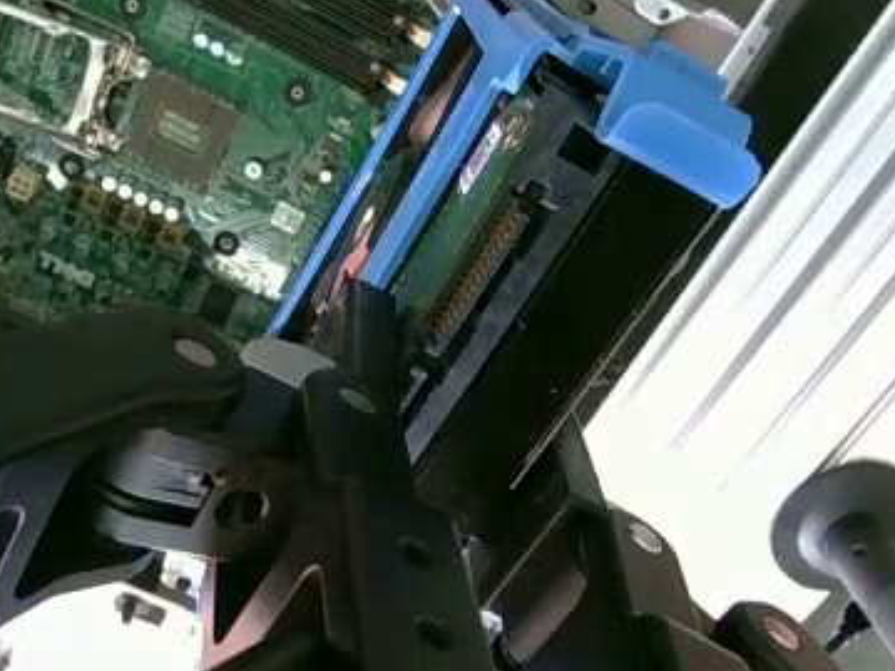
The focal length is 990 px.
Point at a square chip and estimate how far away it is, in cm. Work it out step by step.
Position in the image: (185, 127)
Endpoints: (135, 109), (224, 153)
Size in pixels = sqrt((224 - 135)**2 + (153 - 109)**2) = 99 px
True size ~ 4.1 cm
Distance = focal length * true size / size in pixels = 990 * 4.1 / 99 = 41.0 cm
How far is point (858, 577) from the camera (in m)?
0.50
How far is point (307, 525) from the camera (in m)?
0.10
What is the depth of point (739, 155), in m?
0.11
